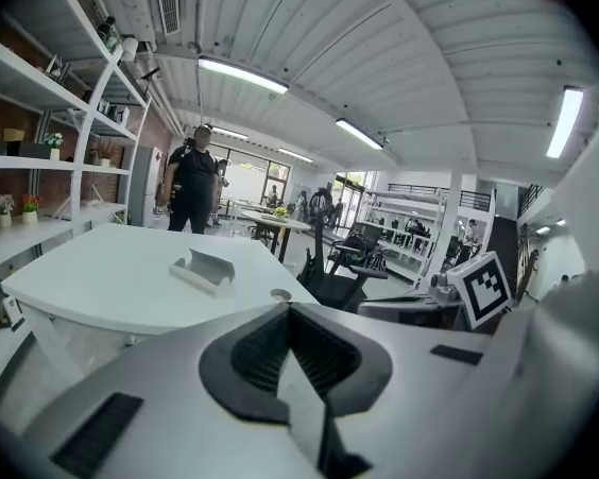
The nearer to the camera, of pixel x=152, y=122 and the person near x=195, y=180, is the person near x=195, y=180.
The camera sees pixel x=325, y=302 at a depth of 1.03 m.
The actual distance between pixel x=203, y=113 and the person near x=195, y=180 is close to 2.99 m.
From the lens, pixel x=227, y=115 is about 3.02 m away.
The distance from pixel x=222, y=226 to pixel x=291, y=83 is 3.61 m.
